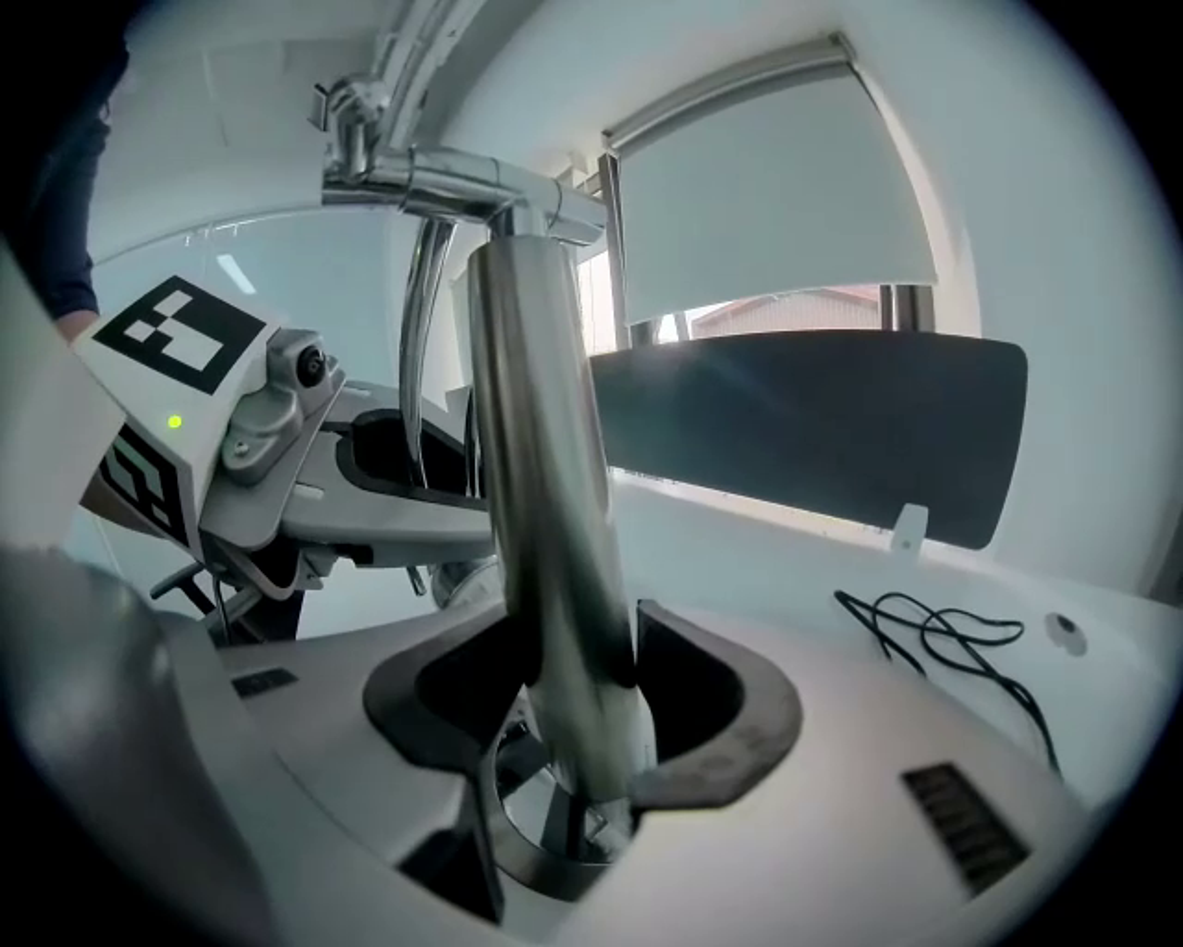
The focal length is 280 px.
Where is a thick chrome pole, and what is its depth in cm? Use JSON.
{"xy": [536, 402], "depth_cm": 6.4}
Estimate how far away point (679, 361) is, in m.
0.418
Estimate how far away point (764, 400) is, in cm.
33.8
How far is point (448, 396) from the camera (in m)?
1.478
